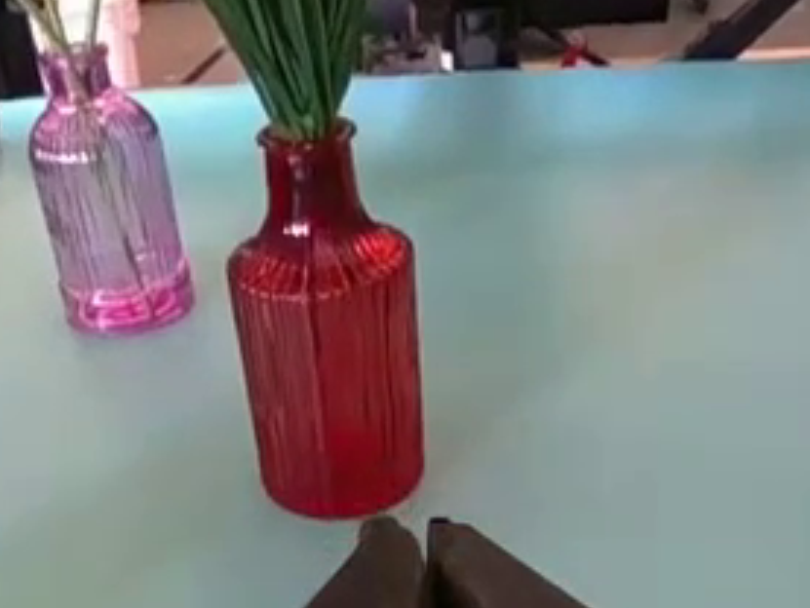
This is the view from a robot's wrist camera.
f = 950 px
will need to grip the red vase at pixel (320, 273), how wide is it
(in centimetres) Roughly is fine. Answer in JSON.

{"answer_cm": 6}

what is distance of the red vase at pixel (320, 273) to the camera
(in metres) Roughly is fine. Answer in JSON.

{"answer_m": 0.29}

